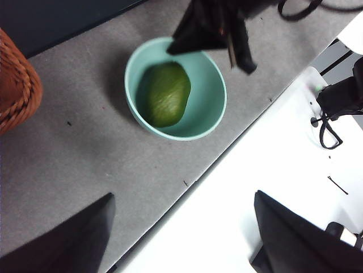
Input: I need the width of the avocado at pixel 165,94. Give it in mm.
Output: 54
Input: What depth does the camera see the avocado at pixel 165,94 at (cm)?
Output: 29.7
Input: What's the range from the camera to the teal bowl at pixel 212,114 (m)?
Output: 0.325
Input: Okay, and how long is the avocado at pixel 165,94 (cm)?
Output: 7.9
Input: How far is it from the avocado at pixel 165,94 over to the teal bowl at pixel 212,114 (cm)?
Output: 6.7
